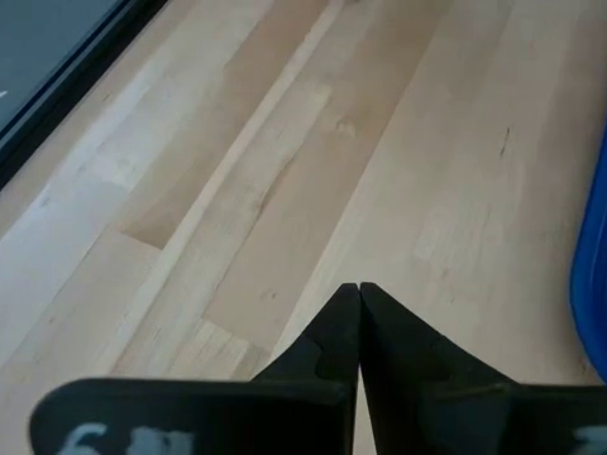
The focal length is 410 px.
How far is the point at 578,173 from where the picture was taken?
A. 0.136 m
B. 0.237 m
B

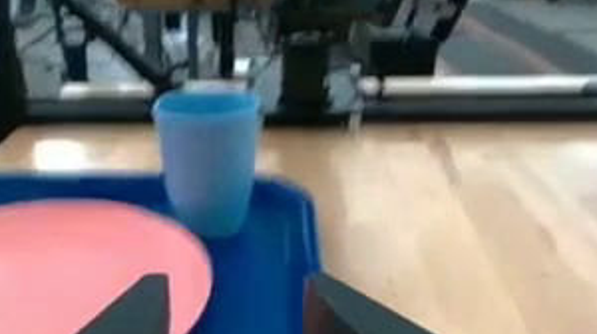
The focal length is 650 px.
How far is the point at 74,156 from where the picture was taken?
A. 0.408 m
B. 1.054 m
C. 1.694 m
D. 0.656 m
D

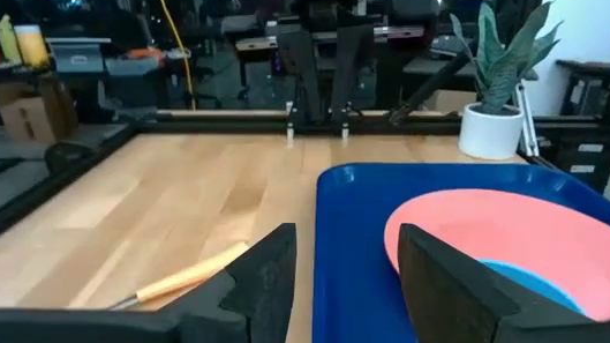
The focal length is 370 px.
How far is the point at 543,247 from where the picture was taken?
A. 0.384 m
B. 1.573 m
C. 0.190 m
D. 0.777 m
A

